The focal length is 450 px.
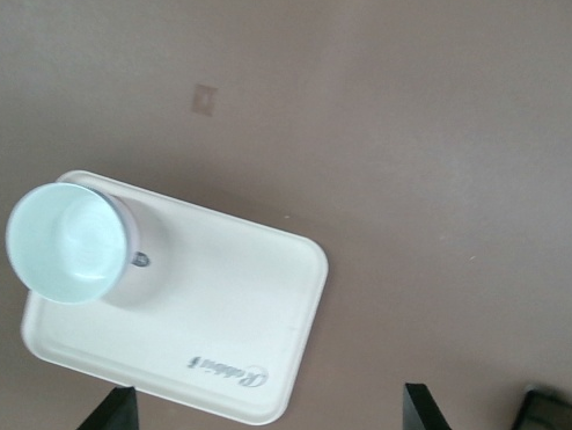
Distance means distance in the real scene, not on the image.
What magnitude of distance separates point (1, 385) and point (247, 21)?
1.631 ft

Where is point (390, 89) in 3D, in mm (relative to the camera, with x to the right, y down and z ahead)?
(107, -127, 455)

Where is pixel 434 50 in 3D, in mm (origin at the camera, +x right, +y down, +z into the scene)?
(149, -165, 447)

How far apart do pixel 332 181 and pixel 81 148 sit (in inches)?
10.71

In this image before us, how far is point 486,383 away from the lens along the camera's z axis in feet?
1.57

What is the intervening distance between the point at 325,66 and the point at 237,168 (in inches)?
5.44

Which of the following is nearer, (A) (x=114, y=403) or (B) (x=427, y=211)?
(A) (x=114, y=403)

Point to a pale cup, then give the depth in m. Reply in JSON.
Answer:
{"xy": [66, 241], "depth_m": 0.483}

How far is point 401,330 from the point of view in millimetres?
481

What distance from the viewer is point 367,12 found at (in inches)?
17.67

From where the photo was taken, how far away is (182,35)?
0.47m

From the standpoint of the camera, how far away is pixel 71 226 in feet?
1.58

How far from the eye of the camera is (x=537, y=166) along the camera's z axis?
45.0 centimetres

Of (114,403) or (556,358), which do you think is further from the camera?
(556,358)

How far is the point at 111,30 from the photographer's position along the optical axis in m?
0.47

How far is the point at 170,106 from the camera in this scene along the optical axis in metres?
0.48

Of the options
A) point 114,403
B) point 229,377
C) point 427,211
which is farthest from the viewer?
point 229,377

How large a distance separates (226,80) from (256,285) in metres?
0.22
